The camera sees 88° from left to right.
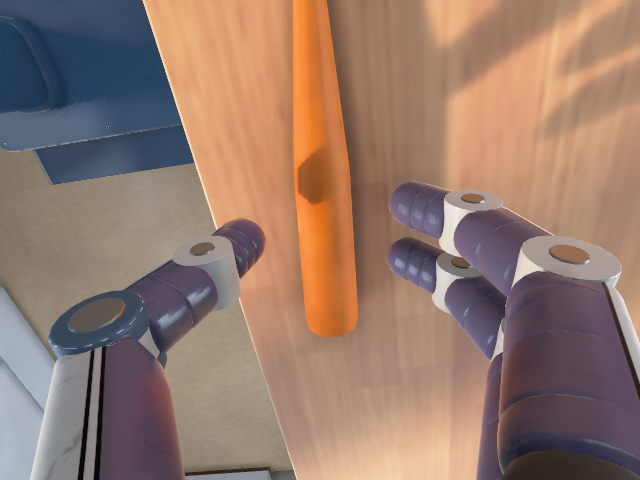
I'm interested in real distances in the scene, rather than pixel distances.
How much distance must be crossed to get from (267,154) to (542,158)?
0.409 ft

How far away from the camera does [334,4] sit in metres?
0.126

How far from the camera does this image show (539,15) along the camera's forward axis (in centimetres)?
12.7

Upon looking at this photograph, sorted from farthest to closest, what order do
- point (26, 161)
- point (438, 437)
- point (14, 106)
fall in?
point (26, 161)
point (14, 106)
point (438, 437)

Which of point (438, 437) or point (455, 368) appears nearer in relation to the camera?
point (455, 368)

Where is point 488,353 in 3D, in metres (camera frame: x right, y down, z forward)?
(0.046, 0.031, 0.091)

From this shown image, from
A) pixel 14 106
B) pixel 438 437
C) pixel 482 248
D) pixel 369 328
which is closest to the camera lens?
pixel 482 248

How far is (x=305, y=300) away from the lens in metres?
0.170

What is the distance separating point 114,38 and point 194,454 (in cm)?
191.8

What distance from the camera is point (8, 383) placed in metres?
1.289

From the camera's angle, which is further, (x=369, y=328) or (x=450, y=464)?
(x=450, y=464)

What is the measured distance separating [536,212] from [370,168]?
3.35 inches

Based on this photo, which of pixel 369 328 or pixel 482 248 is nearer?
pixel 482 248

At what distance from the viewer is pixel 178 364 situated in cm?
147.4

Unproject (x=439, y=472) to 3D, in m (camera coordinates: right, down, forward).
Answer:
(0.094, 0.183, 0.263)

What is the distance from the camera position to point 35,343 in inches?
55.09

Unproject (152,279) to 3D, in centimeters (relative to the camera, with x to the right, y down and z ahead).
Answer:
(-4.6, 1.1, 9.2)

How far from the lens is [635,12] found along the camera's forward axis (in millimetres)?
126

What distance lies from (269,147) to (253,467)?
6.996ft

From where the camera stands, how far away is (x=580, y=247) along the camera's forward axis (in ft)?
0.238

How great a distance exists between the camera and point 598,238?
168mm

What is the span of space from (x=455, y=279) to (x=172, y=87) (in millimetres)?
135

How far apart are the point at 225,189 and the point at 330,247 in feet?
0.194
